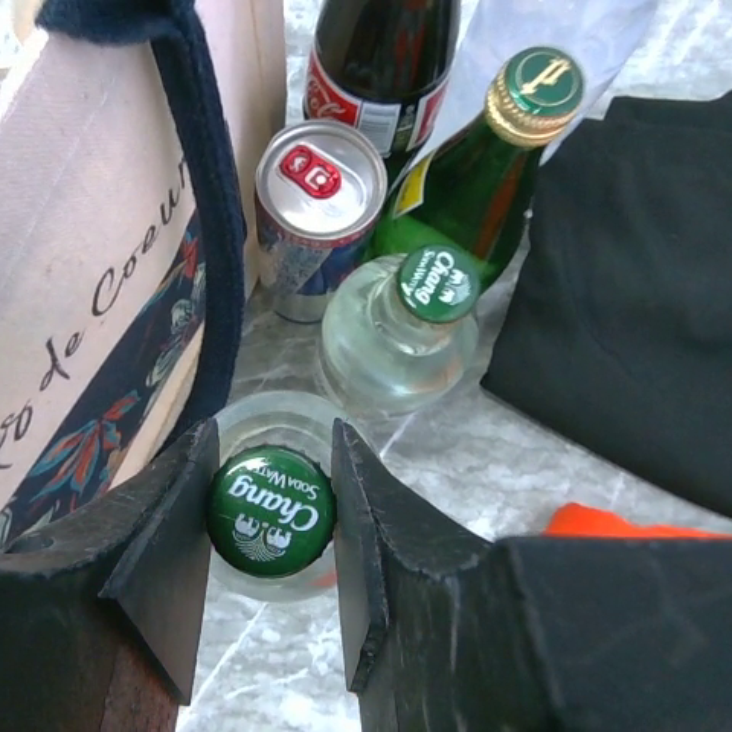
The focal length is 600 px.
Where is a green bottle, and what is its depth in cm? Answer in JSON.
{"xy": [490, 153], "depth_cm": 21.4}
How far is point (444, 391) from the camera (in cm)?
24.5
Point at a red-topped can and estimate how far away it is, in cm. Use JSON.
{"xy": [319, 214], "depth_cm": 23.3}
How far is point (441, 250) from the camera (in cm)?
19.3
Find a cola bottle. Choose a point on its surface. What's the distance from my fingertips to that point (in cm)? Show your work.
Where the fingertips would meet: at (273, 438), depth ≈ 14.9 cm
Cola bottle: at (375, 61), depth ≈ 21.4 cm
Forward = object depth − fingertip depth = 21.4 − 14.9 = 6.5 cm
Right of the fingertips ≈ 3.4 cm
Down from the fingertips ≈ -12.7 cm
Straight-line distance = √(forward² + right² + down²) = √(6.5² + 3.4² + (-12.7)²) = 14.7 cm
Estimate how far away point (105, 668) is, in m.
0.071
